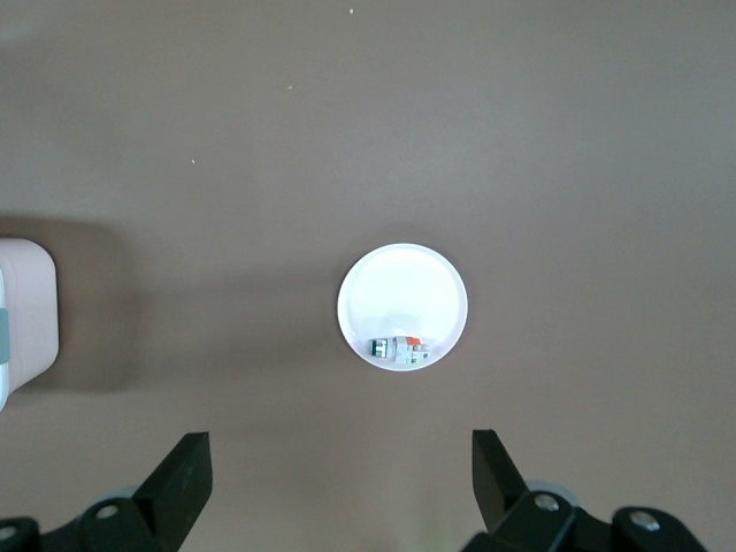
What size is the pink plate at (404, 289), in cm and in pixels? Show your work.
Real size ≈ 18.6 cm
Opposite edges: (356, 353), (448, 261)
Size in the image = √((448 - 356)² + (353 - 261)²) = 130 px
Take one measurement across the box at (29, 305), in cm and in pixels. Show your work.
Real size ≈ 18.7 cm
Opposite edges: (29, 240), (29, 381)
Size in the image = 381 - 240 = 141 px
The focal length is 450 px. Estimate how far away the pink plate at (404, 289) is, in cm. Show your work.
Depth = focal length · real size / size in the image = 450 · 18.6 / 130 = 64.4 cm
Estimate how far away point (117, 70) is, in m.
0.594
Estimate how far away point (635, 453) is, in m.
0.691
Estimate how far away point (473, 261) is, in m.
0.641
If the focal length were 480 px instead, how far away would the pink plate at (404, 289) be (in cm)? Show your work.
Depth = focal length · real size / size in the image = 480 · 18.6 / 130 = 68.7 cm
